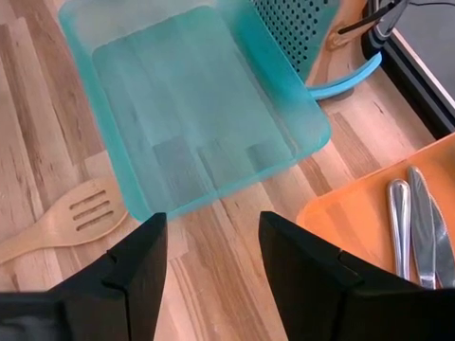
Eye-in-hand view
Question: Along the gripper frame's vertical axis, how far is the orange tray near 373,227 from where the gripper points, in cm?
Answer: down: 10.1

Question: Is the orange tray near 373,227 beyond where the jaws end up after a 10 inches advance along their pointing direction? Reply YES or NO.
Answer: NO

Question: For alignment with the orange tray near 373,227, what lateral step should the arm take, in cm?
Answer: right: 16.8

